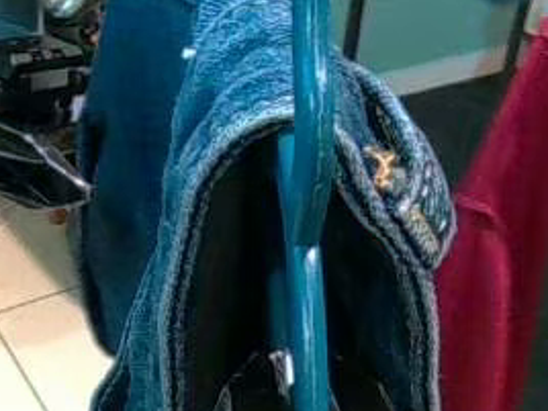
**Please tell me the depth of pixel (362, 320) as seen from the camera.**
about 10.5 centimeters

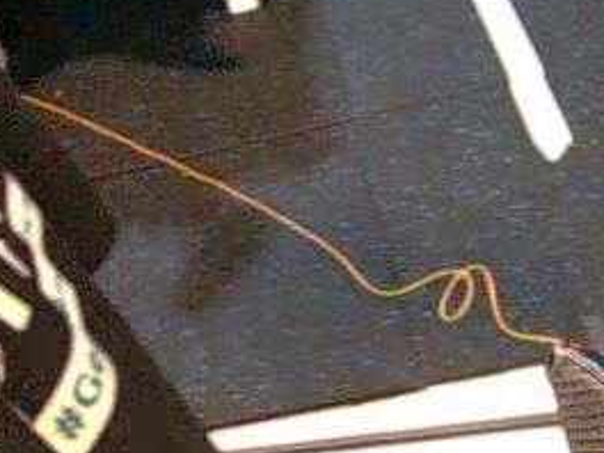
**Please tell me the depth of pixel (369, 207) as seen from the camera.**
about 115.2 centimeters

